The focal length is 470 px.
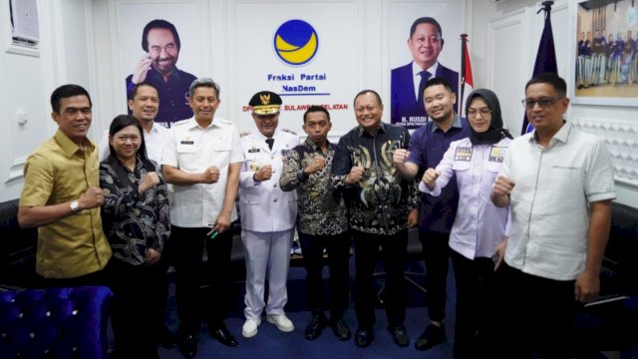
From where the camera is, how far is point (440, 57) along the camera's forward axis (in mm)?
5328

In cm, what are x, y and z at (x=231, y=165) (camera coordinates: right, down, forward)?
(-56, -9, 300)

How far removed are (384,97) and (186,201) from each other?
10.2ft

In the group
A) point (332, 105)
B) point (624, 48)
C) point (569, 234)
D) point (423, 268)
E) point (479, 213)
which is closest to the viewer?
point (569, 234)

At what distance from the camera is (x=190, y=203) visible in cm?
294

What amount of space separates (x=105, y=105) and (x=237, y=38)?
163 centimetres

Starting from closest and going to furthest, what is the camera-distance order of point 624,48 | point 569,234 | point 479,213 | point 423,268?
point 569,234 → point 479,213 → point 624,48 → point 423,268

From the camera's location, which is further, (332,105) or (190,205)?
(332,105)

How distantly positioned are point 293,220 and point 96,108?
3.04 metres

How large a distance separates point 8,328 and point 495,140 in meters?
2.37

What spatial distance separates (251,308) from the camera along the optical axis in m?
3.34

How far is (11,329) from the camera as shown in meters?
1.79

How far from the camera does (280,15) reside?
203 inches

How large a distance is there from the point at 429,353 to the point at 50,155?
2412 mm

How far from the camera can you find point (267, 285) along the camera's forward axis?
4.09 metres

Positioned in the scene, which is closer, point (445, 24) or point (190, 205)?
point (190, 205)

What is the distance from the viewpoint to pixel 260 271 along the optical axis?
3271mm

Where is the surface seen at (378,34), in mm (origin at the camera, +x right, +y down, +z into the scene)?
(665, -1627, 5254)

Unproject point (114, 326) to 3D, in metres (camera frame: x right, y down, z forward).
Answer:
(-1.13, 0.81, 2.58)

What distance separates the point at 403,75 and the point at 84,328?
4.36 meters

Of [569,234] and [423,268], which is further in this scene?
[423,268]

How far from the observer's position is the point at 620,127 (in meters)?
3.22

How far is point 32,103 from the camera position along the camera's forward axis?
3.55m
